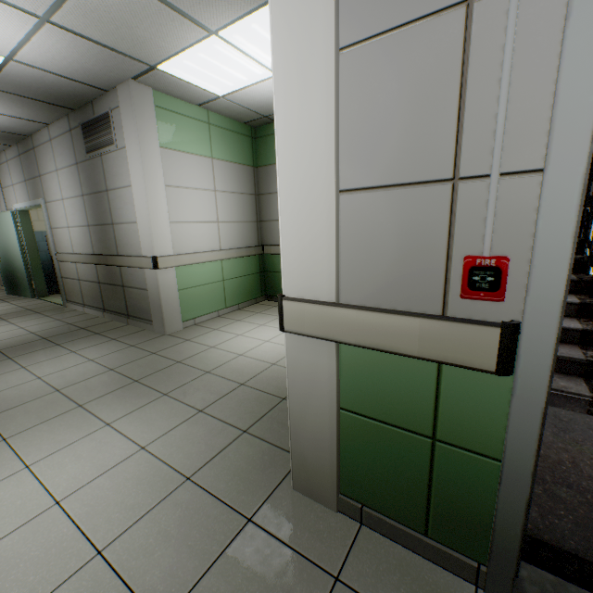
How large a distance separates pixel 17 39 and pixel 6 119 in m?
2.77

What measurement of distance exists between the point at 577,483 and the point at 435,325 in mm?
1580

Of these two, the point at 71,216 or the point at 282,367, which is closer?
the point at 282,367

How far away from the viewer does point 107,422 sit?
94.0 inches

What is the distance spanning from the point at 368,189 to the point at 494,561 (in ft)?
5.02

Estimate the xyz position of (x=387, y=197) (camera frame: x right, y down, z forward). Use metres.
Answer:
(0.34, -0.37, 1.12)

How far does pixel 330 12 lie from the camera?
1068 millimetres

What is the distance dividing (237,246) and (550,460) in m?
4.86

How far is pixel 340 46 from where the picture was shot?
3.61 ft

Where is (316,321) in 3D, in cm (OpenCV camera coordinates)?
(9, 11, 135)

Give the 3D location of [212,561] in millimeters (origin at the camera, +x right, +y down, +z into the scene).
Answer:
(-384, 1212, 1358)

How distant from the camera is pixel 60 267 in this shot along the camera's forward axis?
6039mm

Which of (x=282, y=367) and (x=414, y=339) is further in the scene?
(x=282, y=367)

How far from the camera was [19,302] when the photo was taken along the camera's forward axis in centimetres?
686

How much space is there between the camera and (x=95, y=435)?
2.24 meters

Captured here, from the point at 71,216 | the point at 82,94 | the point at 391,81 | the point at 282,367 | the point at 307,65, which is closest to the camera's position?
the point at 391,81

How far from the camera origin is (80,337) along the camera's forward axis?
4.37 meters

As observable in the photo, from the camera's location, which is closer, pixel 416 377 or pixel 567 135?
pixel 567 135

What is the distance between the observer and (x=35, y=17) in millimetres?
2531

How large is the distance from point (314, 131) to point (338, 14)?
39 cm

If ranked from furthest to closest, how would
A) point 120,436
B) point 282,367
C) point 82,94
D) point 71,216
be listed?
point 71,216, point 82,94, point 282,367, point 120,436

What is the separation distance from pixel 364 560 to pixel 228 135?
18.2 feet

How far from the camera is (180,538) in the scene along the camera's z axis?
1462 millimetres
